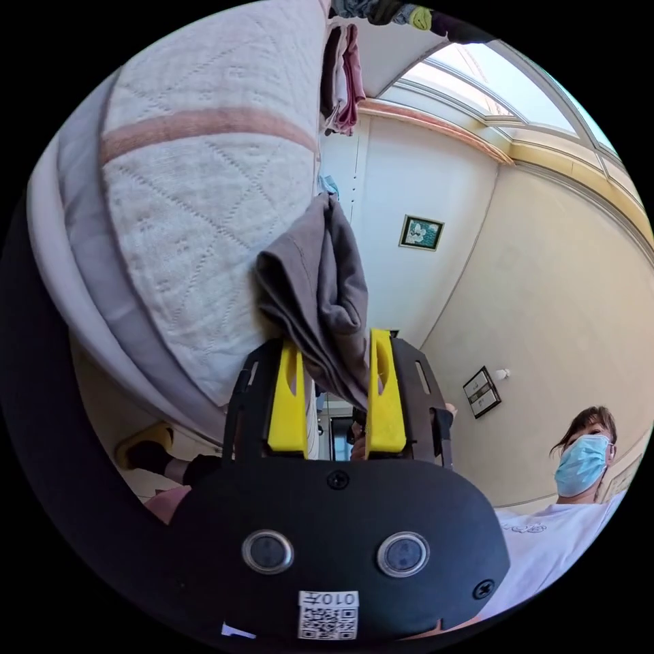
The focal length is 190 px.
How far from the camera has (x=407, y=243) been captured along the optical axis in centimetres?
242.3

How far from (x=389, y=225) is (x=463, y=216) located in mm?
1159

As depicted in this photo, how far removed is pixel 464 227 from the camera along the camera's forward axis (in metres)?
2.130

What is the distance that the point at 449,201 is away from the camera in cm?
187.7

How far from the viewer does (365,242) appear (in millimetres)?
2421

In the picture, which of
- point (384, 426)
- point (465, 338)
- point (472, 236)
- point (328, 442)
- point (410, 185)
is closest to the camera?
point (384, 426)

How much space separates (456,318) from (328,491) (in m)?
3.807

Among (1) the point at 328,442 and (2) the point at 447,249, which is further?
(1) the point at 328,442

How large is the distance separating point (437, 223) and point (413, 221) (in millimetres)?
369

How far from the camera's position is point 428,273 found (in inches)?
109.31

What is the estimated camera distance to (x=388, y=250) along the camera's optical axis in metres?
2.510

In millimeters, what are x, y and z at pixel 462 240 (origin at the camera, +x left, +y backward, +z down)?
(-2051, -2306, -1431)

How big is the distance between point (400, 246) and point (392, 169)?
1080 millimetres

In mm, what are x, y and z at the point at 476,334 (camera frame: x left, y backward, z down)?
(-2379, -2556, 13)

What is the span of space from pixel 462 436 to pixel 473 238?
3.270 m

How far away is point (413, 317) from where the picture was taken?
3.446 metres

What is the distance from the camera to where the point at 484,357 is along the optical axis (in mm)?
2370

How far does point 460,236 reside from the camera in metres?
2.250

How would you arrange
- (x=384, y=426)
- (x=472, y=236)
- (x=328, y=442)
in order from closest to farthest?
(x=384, y=426)
(x=472, y=236)
(x=328, y=442)

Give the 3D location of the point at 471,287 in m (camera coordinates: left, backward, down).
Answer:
(-2.378, -2.638, -0.775)

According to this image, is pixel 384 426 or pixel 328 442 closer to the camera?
pixel 384 426

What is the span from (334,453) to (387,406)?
169.49 inches
